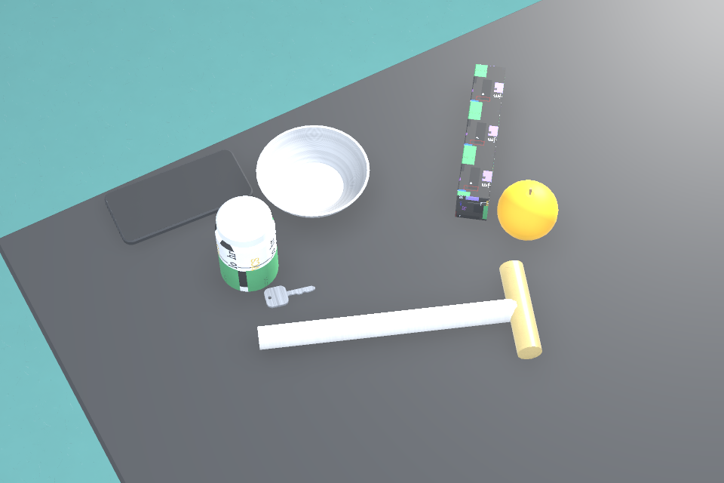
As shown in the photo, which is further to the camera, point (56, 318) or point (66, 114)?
point (66, 114)

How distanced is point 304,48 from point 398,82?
48.09 inches

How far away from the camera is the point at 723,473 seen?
61.69 inches

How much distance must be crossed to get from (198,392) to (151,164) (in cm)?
132.7

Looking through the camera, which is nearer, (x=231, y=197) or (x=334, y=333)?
(x=334, y=333)

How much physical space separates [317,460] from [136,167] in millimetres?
1414

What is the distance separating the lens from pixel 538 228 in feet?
5.540

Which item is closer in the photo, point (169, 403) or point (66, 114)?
point (169, 403)

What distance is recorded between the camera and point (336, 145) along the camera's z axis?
1.778 metres

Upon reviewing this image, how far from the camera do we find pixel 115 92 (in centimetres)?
299.2

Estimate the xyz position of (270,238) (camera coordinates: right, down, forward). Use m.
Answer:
(-0.098, -0.003, 1.631)

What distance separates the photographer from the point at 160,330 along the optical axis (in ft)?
5.458

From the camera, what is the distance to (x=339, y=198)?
1756mm

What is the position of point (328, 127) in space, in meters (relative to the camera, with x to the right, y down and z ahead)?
(-0.039, -0.132, 1.775)

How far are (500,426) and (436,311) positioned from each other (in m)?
0.142

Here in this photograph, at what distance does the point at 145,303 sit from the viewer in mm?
1683

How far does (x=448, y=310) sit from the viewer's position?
5.404ft
